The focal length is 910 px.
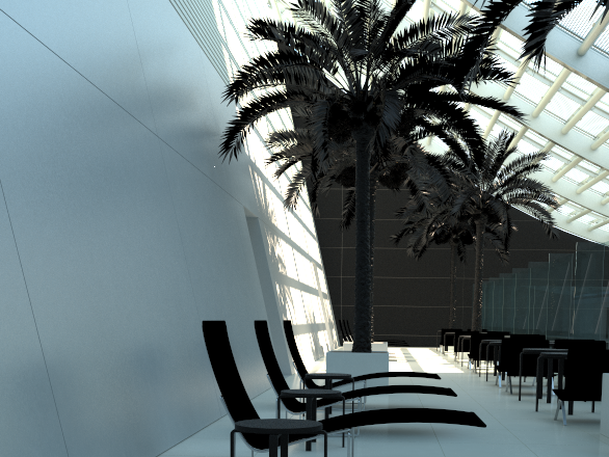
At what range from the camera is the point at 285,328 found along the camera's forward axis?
11.6 m

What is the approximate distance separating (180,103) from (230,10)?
10809 millimetres

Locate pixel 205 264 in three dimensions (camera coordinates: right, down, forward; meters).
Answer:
(-1.27, 0.47, 11.88)

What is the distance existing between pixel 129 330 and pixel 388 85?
9333 mm

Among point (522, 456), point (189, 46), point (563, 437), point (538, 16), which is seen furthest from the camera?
point (189, 46)

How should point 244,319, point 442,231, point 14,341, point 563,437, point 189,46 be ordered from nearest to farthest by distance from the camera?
point 14,341, point 563,437, point 244,319, point 189,46, point 442,231

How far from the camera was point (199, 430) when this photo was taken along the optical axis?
30.3ft

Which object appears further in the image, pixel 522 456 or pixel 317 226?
pixel 317 226

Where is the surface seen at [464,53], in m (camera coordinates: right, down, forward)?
(1.72, -1.84, 10.31)

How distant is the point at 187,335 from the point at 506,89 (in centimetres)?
1855

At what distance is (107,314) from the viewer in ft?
23.6

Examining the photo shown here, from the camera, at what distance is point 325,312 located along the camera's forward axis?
34.5 meters

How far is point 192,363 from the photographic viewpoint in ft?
31.9

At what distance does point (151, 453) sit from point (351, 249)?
32493 millimetres

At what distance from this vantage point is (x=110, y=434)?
6480 millimetres

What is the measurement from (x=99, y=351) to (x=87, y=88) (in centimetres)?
265

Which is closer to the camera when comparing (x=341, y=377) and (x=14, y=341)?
(x=14, y=341)

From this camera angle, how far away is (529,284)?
883 inches

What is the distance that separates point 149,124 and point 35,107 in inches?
148

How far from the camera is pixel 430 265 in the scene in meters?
39.3

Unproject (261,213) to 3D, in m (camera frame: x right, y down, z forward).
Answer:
(-0.91, -0.29, 19.85)

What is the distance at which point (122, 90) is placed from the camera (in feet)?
31.7

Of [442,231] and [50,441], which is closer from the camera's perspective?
[50,441]
